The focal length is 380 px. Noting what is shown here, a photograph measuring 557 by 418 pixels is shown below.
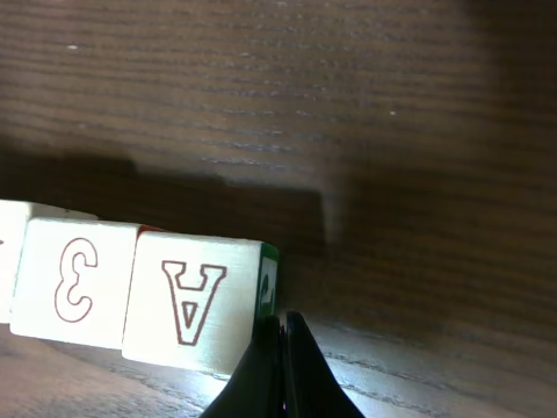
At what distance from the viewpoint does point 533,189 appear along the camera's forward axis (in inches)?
3.84

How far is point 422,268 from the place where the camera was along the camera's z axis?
0.10 meters

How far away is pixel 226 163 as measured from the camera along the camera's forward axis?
11.5cm

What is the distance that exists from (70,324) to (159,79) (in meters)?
0.08

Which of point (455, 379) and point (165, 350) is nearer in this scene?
point (165, 350)

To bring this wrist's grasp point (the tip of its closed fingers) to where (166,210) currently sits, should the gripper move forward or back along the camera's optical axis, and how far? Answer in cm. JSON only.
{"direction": "forward", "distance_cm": 2.6}

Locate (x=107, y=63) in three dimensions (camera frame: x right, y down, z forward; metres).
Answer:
(-0.056, -0.048, 0.122)

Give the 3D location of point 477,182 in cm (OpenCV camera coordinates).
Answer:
(5.3, -0.7, 10.0)

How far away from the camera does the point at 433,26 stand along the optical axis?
10.0 cm

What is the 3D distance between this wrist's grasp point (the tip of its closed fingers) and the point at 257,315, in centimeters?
1.7

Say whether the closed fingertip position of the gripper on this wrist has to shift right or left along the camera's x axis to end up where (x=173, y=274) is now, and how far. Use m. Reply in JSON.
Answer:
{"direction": "left", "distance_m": 0.022}

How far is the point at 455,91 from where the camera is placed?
0.329 ft

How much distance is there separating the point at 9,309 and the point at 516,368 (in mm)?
134

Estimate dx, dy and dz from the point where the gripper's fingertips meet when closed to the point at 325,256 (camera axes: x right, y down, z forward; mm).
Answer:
(15, -21, 15)

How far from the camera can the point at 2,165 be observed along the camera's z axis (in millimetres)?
134

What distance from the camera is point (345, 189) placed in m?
0.11

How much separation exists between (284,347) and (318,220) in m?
0.04

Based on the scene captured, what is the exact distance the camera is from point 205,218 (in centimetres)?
11.8

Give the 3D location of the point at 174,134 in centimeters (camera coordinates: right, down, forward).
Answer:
(-3.3, -2.4, 11.8)

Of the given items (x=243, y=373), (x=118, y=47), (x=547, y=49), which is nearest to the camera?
(x=243, y=373)

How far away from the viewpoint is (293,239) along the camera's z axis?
11.2cm

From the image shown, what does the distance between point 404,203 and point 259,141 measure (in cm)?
4.5

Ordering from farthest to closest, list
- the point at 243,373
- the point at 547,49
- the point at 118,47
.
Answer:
1. the point at 118,47
2. the point at 547,49
3. the point at 243,373

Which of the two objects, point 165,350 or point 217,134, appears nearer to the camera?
point 165,350

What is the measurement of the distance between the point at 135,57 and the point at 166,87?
15 millimetres

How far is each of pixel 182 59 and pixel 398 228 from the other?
0.08 meters
